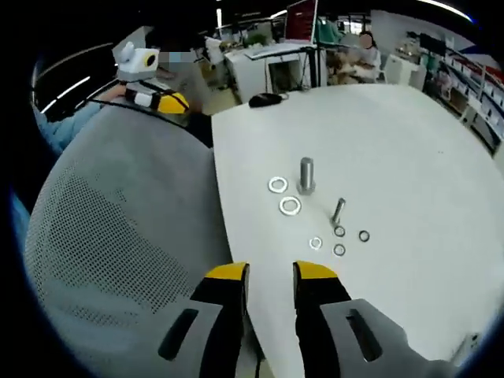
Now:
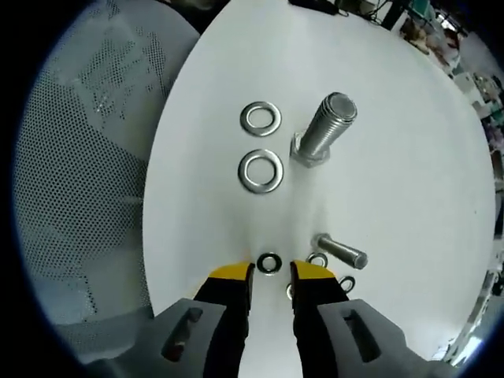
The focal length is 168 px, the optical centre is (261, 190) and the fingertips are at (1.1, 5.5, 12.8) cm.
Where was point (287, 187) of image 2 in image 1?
[305, 206]
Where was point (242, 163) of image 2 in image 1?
[280, 206]
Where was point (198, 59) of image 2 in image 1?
[224, 166]
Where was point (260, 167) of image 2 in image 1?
[288, 204]
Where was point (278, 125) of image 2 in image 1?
[287, 184]
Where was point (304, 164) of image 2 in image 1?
[307, 194]
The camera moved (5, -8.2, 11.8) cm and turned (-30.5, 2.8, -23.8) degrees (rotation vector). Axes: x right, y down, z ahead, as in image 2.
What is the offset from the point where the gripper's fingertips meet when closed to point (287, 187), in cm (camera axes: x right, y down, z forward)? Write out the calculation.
In image 1: (305, 206)
Lens distortion: too large to triangulate
Depth: about 13.4 cm
Right of the camera = (x - centre x) * depth / focal length = (287 - 261) * 13.4 / 168 = 2.1 cm
Down from the camera = (y - centre y) * depth / focal length = (187 - 190) * 13.4 / 168 = -0.2 cm
From the fingertips = (right, down, depth) - fingertips = (2.1, -0.2, 13.4) - (1.1, 5.5, 12.8) = (1.0, -5.7, 0.6) cm
Would the fingertips close on that exact spot? no
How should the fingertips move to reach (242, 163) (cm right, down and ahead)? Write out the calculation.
In image 1: (280, 206)
Lens distortion: small
With the camera's turn undone = (280, 206) rotated by (30.5, -2.8, 23.8) degrees = (284, 120)
Shift in y = 120 - 163 = -43 px
Pixels from centre = 120 - 190 = -70 px
Depth = (focal length * move down - pixels from centre * move ahead) / shift = (168 * (-8.2) - (-70) * 11.8) / (-43) = (-1377.6 - (-826)) / (-43) = -551.6 / (-43) = 12.8 cm
Right of the camera = (x - centre x) * depth / focal length = (242 - 261) * 12.8 / 168 = -1.4 cm
Down from the camera = (y - centre y) * depth / focal length = (163 - 190) * 12.8 / 168 = -2.1 cm
From the fingertips = (right, down, depth) - fingertips = (-1.4, -2.1, 12.8) - (1.1, 5.5, 12.8) = (-2.5, -7.6, 0.0) cm
Would the fingertips close on that exact spot? no
